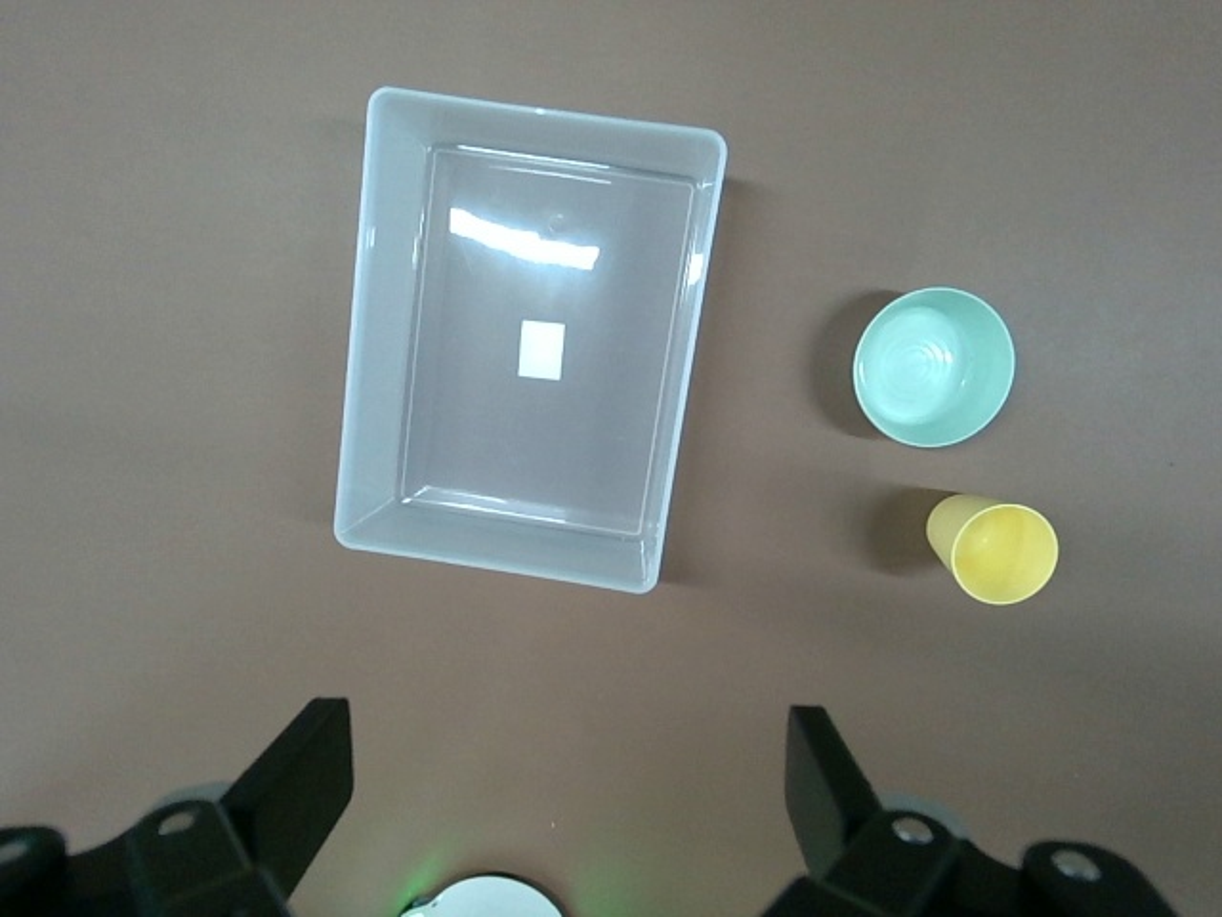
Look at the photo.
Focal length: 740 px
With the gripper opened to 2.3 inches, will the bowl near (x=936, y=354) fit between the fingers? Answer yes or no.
no

